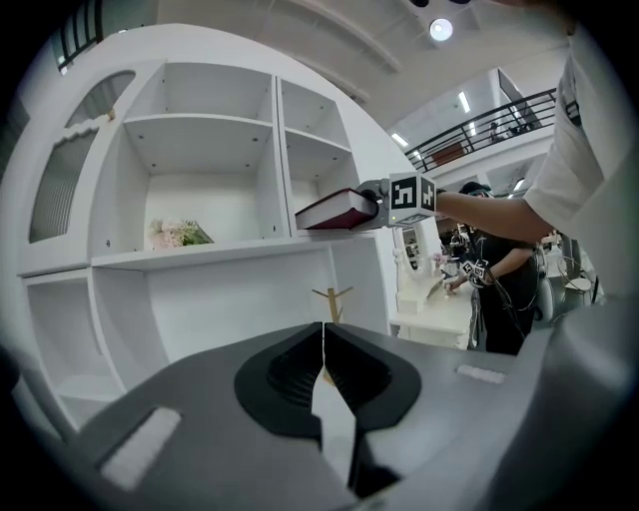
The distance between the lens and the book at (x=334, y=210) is 29cm.
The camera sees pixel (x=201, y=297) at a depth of 38cm.
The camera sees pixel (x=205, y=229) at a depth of 40cm.
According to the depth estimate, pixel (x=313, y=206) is 32cm from the camera.
